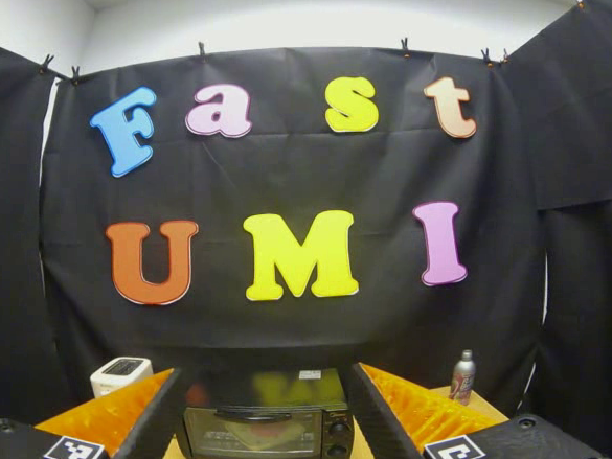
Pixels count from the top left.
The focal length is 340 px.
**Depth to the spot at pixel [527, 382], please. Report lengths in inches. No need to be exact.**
Roughly 35in from the viewpoint.

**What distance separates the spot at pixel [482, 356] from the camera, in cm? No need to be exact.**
92cm or so.

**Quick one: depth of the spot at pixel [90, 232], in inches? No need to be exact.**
Approximately 36in.

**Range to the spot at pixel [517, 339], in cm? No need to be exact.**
It's 92cm away.

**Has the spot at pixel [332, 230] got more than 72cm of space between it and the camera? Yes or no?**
Yes

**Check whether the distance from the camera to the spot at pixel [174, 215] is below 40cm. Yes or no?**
No

